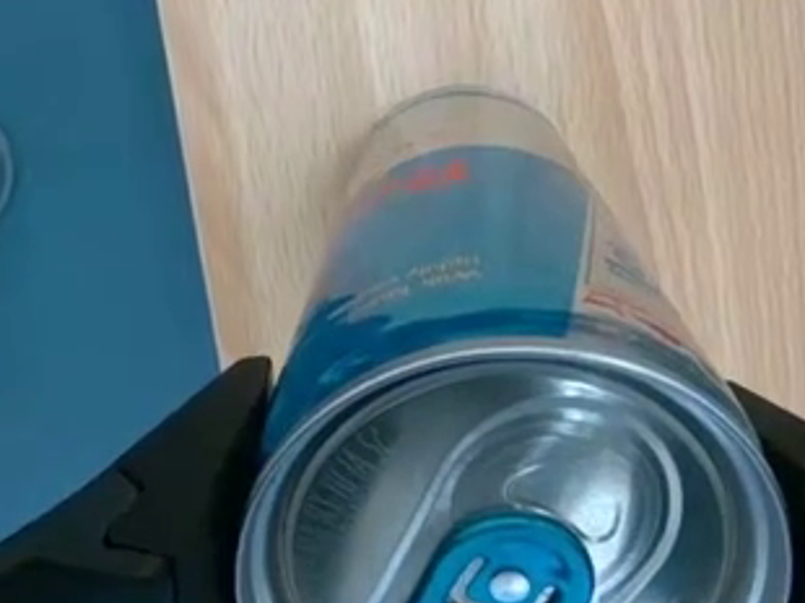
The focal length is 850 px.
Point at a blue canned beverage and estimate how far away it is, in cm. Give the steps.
Position in the image: (518, 547)
Edge pixels: (271, 414), (741, 414)
Apparent span = 741 - 271 = 470 px
True span ≈ 4.3 cm
Distance from the camera = focal length · true span / apparent span = 850 · 4.3 / 470 = 7.8 cm
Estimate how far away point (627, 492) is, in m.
0.079
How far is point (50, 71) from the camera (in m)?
0.329
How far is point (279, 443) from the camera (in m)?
0.075
